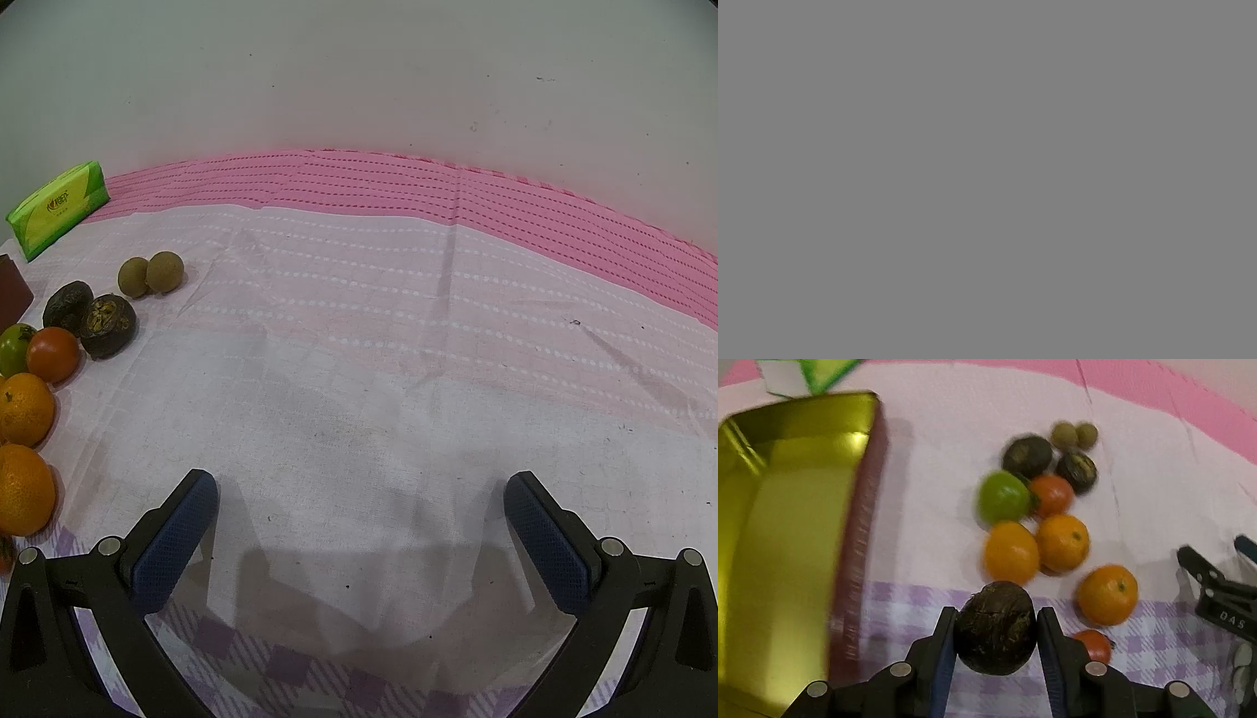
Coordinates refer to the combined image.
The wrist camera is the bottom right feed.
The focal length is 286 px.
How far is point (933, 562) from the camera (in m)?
0.187
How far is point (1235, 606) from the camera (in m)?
0.147
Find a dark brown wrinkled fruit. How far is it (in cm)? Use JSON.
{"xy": [994, 626], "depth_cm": 10.5}
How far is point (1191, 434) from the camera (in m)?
0.297
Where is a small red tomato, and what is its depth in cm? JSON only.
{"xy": [1094, 644], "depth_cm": 15.6}
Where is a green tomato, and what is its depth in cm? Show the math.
Position in the image: (1004, 497)
Endpoints: (975, 502), (1030, 492)
Apparent span = √((1030 − 975)² + (502 − 492)²) = 56 px
Physical span ≈ 3.7 cm
Depth = focal length × physical span / apparent span = 286 × 3.7 / 56 = 18.9 cm
